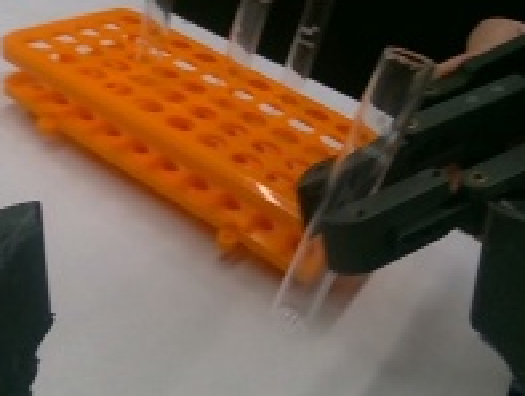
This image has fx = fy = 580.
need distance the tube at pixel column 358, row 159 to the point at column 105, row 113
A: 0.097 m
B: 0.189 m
B
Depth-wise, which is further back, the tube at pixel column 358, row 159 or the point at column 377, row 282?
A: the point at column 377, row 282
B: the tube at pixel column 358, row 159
A
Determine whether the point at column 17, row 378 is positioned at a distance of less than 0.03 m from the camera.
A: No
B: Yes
A
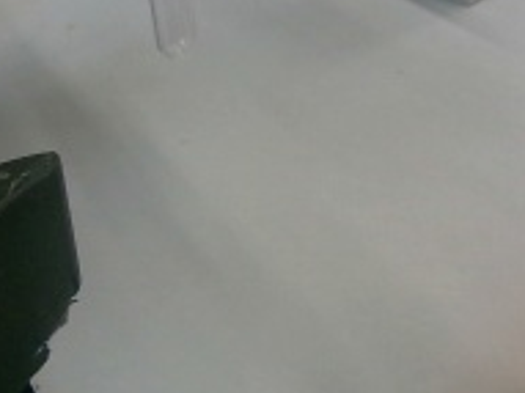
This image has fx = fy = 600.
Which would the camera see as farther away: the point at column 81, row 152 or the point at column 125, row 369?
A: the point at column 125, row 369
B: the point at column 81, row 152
B
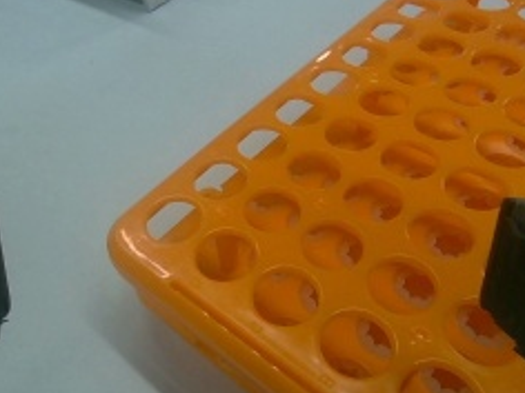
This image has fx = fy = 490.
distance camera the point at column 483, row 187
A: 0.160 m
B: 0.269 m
A
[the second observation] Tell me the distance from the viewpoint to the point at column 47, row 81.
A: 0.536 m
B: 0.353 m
B
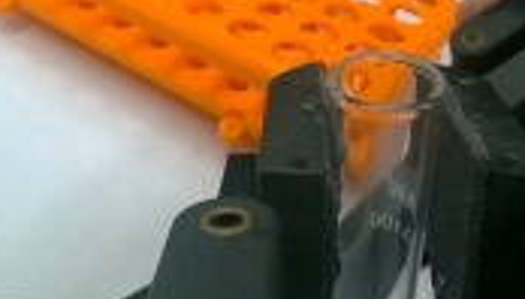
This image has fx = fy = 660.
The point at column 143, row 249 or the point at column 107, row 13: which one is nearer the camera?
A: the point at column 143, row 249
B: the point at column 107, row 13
A
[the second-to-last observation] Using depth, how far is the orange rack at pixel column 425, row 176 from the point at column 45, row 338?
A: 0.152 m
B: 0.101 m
A
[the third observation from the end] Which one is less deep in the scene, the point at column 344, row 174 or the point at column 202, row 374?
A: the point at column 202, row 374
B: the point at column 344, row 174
A
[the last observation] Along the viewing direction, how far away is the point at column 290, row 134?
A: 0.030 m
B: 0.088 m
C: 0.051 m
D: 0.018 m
B
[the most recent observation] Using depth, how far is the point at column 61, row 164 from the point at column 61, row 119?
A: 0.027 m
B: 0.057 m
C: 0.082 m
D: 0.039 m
A
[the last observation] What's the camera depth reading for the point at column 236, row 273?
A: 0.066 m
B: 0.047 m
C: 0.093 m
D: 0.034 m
A
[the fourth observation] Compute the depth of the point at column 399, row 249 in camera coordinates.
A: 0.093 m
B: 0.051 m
A
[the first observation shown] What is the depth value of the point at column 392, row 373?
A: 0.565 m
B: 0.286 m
B
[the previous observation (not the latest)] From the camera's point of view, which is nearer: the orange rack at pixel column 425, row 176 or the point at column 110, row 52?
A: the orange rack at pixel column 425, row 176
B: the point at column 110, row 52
A
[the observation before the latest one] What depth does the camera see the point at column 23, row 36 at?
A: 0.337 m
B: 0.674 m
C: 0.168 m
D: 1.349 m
A
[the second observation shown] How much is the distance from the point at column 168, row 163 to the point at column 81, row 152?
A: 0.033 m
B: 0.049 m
B
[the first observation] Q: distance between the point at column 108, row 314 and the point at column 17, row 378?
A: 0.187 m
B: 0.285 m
A
